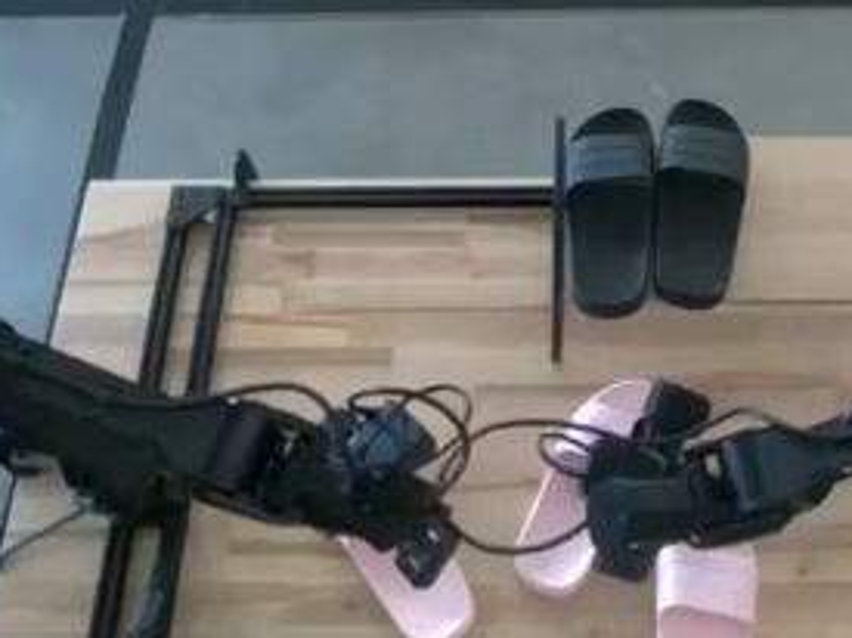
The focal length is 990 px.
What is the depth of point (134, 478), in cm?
91.5
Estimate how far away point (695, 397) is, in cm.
92.1
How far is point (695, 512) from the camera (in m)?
0.780
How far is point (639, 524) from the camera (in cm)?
77.0
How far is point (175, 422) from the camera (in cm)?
70.5
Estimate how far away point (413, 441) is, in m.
0.811
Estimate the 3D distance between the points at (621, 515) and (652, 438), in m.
0.153
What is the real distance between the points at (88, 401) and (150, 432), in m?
0.046
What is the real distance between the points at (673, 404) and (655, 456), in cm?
5.8
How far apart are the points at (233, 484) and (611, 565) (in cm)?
35.1
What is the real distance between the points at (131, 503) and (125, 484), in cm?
2.0
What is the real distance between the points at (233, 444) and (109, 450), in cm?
25.8
